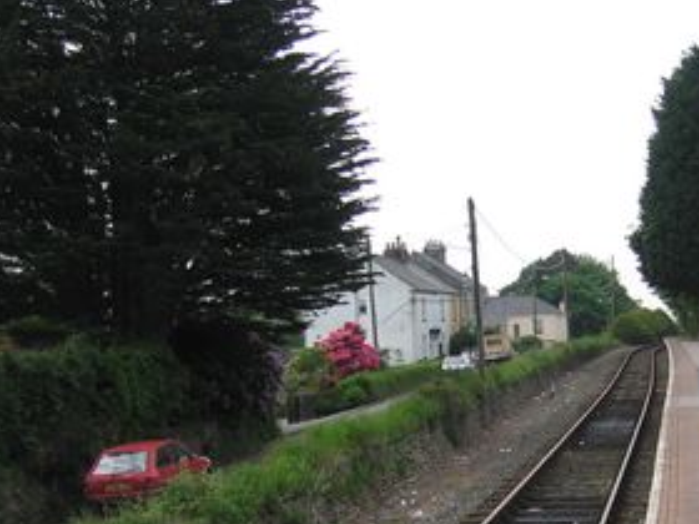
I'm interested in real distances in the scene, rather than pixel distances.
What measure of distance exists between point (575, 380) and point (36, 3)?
977 inches

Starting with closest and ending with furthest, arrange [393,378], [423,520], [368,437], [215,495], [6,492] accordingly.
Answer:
[215,495] < [423,520] < [368,437] < [6,492] < [393,378]

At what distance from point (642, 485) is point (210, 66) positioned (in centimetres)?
1864

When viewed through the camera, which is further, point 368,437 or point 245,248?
point 245,248

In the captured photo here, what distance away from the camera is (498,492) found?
1775 cm

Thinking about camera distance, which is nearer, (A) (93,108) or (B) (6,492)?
(B) (6,492)

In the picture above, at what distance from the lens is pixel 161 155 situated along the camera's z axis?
29832 millimetres

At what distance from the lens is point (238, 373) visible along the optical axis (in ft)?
117

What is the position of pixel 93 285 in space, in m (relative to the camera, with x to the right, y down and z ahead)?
(-6.62, 0.69, 32.13)

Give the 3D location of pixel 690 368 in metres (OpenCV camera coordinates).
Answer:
(12.71, 3.90, 42.77)

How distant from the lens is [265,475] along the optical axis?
15.0m

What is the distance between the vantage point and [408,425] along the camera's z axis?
71.2 feet

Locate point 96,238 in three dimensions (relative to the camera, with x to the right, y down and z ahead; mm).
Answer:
(-6209, -512, 30615)

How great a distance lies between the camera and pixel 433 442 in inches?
897

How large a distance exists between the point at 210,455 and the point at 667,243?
44.9 metres

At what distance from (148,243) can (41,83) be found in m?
4.53

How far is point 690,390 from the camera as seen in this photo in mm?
31912

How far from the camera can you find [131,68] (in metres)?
31.3

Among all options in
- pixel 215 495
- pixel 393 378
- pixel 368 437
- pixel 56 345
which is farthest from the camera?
pixel 393 378

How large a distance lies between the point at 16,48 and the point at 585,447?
16.5m

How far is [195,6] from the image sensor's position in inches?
1258

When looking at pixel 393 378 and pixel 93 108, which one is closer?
pixel 93 108

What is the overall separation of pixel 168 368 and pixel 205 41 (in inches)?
334
